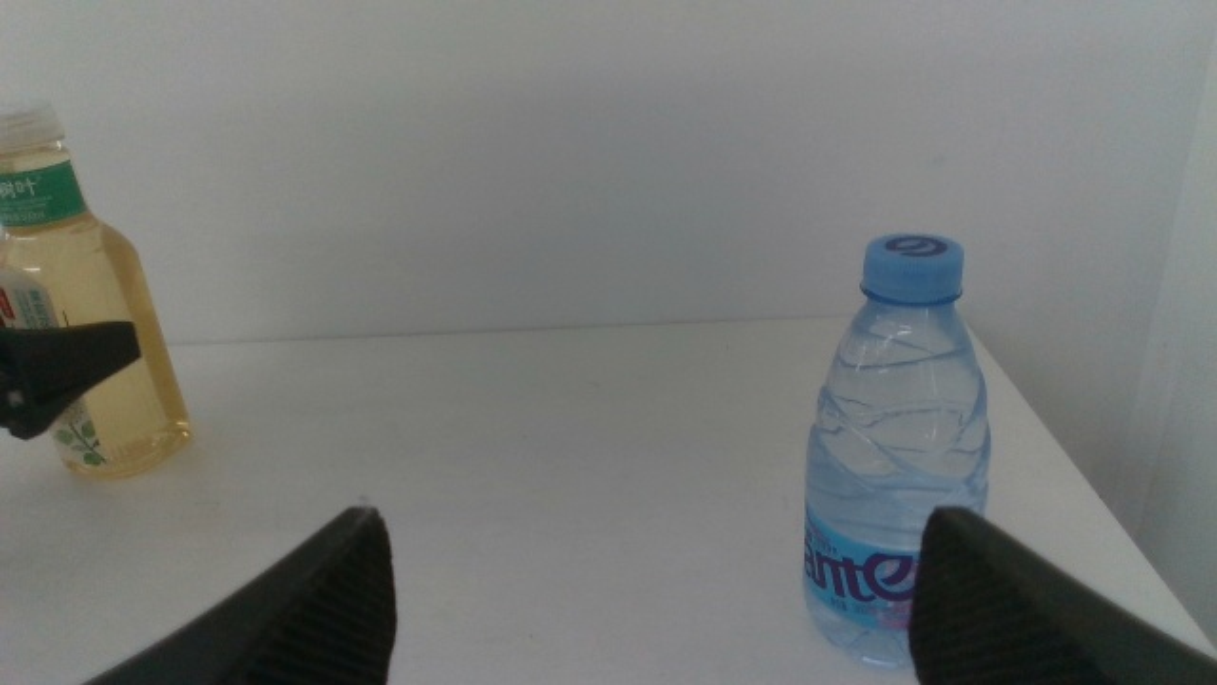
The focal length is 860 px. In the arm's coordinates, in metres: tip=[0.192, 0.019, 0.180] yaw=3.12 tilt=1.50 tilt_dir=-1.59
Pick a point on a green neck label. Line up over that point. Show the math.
Green neck label: at (40, 193)
Spot straight below the gripper: below the picture
Gap right in the picture ~ -0.297 m
Gap up in the picture ~ 0.330 m
Picture right, in the arm's axes = (cos(yaw), sin(yaw)) = (cos(3.12), sin(3.12)) = (-1.000, 0.022)
Picture up, in the arm's axes = (-sin(yaw), cos(yaw)) = (-0.022, -1.000)
Move = gap right * picture right + gap up * picture up = -0.297 * (-1.000, 0.022) + 0.330 * (-0.022, -1.000) = (0.290, -0.337) m
New position = tip + move = (0.192, 0.019) + (0.290, -0.337) = (0.482, -0.318) m
Distance to move = sqrt(0.290**2 + (-0.337)**2) = 0.445 m
Already lined up (within 0.02 m)? 0.445 >= 0.02, so no
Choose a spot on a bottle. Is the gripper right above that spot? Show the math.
Bottle: at (898, 444)
Spot straight below the gripper: below the picture
Gap right in the picture ~ 0.087 m
Gap up in the picture ~ 0.155 m
Picture right, in the arm's axes = (cos(yaw), sin(yaw)) = (cos(3.12), sin(3.12)) = (-1.000, 0.022)
Picture up, in the arm's axes = (-sin(yaw), cos(yaw)) = (-0.022, -1.000)
Move = gap right * picture right + gap up * picture up = 0.087 * (-1.000, 0.022) + 0.155 * (-0.022, -1.000) = (-0.090, -0.153) m
New position = tip + move = (0.192, 0.019) + (-0.090, -0.153) = (0.102, -0.134) m
Distance to move = sqrt((-0.090)**2 + (-0.153)**2) = 0.178 m
Lined up (within 0.02 m)? 0.178 >= 0.02, so no
